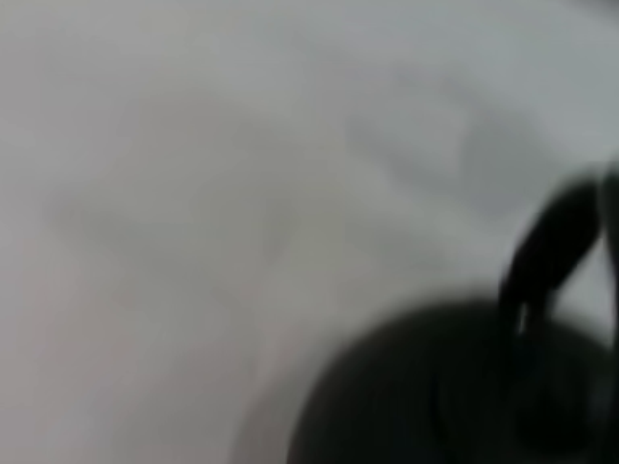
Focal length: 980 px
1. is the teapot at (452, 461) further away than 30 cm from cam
No
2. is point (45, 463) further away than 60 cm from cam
No
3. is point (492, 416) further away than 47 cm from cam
No
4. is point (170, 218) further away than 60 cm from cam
No
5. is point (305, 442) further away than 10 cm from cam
Yes
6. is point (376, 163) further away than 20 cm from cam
Yes
